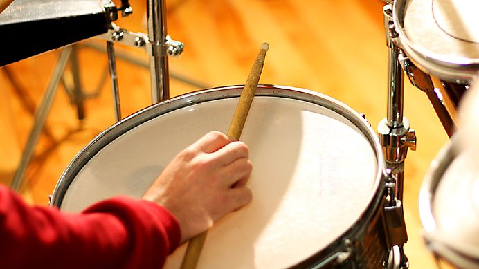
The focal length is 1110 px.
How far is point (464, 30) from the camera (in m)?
1.15
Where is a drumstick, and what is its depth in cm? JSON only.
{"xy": [233, 134], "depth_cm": 117.8}
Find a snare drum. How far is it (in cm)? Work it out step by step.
Pixel: (284, 180)
Opposite edges: (84, 149), (383, 205)
Apparent size = sqrt((383 - 84)^2 + (205 - 149)^2) = 304 px
Actual size ≈ 32.1 cm
Depth = focal length * actual size / apparent size = 1110 * 32.1 / 304 = 117.2 cm
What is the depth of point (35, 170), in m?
1.87
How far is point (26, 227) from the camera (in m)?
0.98
